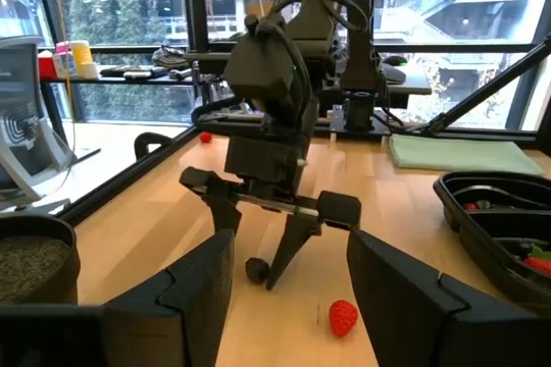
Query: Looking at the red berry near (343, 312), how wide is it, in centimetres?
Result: 2.2
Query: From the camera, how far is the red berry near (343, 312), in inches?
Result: 11.1
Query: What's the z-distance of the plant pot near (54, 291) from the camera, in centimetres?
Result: 22.1
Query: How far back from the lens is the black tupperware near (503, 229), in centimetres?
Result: 37.6
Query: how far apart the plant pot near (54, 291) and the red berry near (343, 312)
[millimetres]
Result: 222
